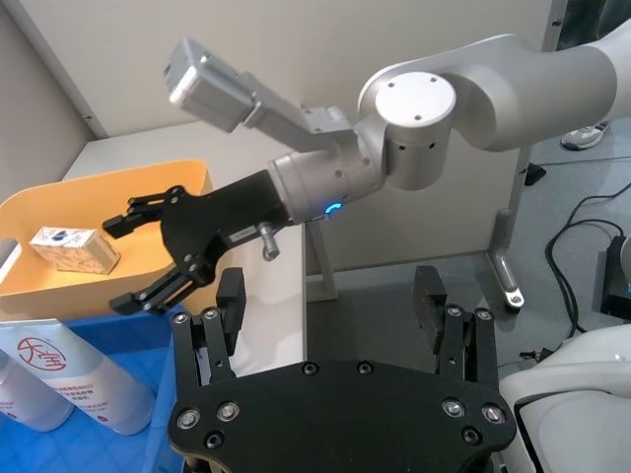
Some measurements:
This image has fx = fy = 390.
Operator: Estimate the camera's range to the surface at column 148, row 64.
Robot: Around 0.770 m.
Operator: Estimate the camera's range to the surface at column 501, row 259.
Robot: Around 1.235 m.
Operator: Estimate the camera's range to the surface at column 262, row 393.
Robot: Around 0.119 m.
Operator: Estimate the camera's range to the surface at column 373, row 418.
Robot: Around 0.111 m.
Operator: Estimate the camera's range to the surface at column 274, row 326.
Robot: Around 0.461 m.
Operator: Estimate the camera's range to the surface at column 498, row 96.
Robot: Around 0.301 m.
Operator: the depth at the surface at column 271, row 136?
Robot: 0.248 m, roughly.
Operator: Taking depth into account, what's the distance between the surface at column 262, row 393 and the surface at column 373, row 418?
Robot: Roughly 0.034 m in a straight line.
